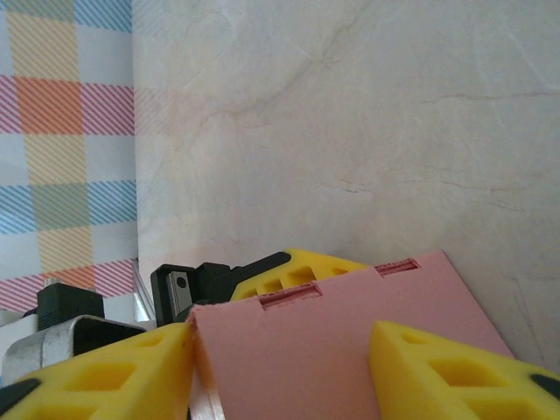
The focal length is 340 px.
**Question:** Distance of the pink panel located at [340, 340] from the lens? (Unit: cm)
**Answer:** About 9.5 cm

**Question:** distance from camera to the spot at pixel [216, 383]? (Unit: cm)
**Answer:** About 7.9 cm

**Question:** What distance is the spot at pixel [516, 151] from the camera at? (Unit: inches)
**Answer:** About 4.4 in

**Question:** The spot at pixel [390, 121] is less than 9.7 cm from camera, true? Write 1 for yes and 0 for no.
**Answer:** 0

